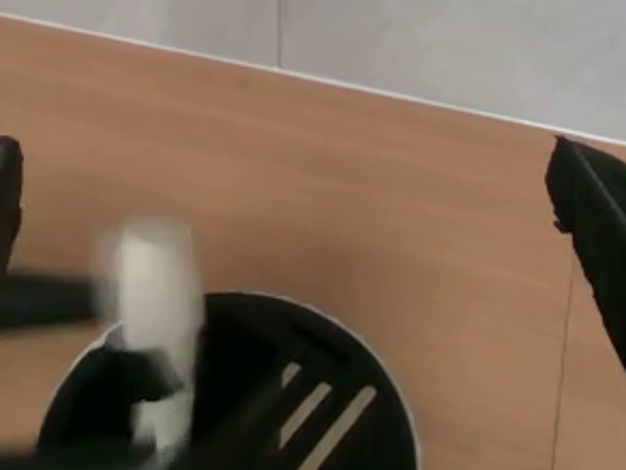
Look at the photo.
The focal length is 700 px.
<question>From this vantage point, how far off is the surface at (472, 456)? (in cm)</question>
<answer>Depth: 51.0 cm.</answer>
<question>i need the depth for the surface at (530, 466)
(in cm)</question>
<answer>Depth: 50.8 cm.</answer>
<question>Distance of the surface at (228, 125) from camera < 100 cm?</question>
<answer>Yes</answer>
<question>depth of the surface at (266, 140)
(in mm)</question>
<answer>Its depth is about 743 mm.</answer>
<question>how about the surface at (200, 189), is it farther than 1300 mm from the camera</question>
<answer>No</answer>
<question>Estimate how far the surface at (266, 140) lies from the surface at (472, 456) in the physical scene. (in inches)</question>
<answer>approx 14.9 in</answer>
